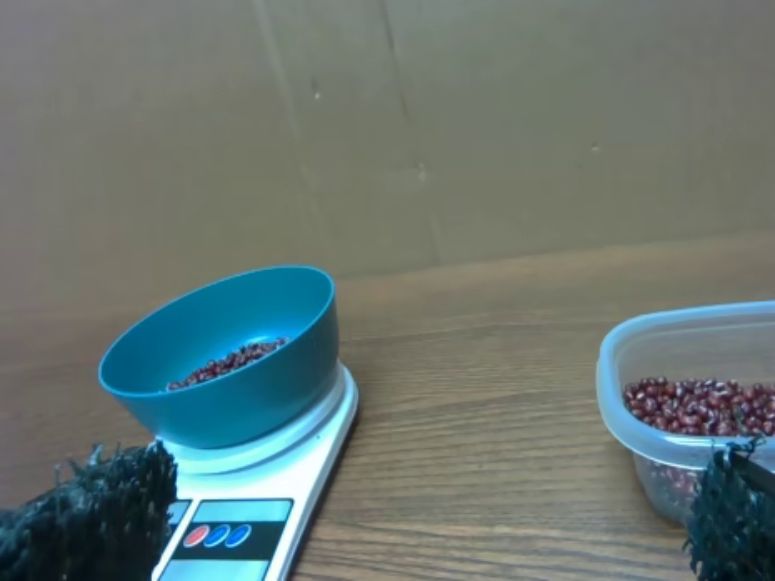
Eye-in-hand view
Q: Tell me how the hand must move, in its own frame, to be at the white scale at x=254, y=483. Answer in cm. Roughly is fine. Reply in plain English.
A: It's 12 cm to the left, 19 cm down and 19 cm forward.
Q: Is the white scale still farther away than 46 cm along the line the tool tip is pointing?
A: No
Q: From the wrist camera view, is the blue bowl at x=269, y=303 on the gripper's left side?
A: Yes
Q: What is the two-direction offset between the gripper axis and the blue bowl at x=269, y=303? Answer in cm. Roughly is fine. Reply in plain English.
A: To center the blue bowl at x=269, y=303 on the tool axis, the gripper moves 15 cm to the left and 14 cm down.
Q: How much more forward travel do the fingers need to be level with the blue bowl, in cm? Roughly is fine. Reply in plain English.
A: Looks like 34 cm.
